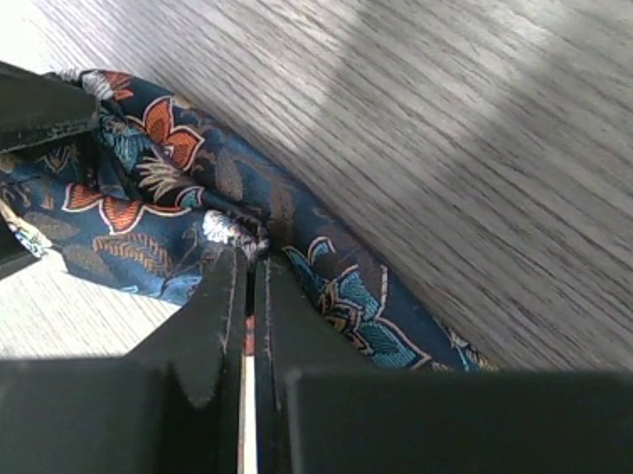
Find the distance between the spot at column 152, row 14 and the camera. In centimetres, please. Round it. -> Around 16 centimetres.
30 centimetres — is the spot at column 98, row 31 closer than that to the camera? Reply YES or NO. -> YES
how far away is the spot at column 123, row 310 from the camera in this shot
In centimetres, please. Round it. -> Approximately 22 centimetres.
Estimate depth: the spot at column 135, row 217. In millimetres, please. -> The depth is 146 millimetres.
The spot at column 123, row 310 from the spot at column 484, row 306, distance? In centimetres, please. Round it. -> Around 14 centimetres.
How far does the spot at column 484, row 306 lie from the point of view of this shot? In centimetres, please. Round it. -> The depth is 12 centimetres.
